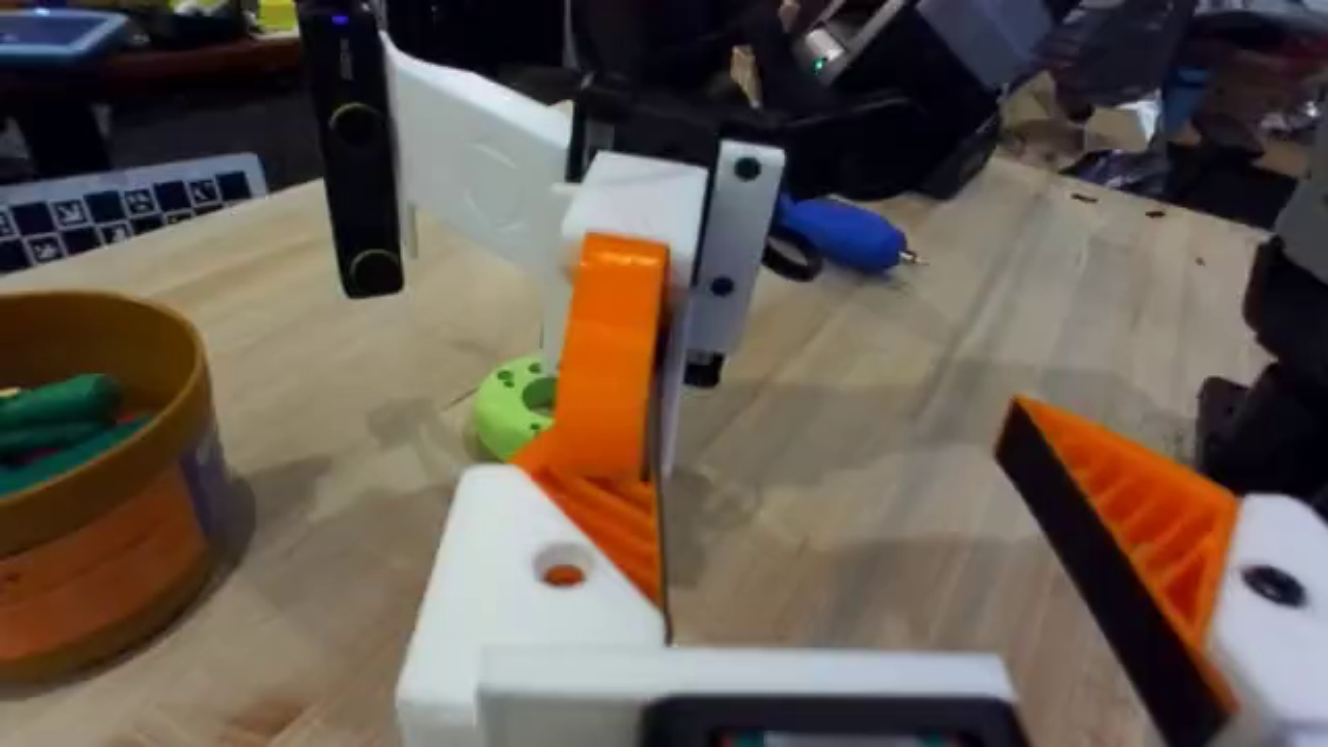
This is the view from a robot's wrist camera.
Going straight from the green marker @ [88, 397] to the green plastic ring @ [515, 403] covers 18.9 centimeters.
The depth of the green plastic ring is 41.3 centimeters.
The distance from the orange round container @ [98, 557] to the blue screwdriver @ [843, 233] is 52.2 centimeters.
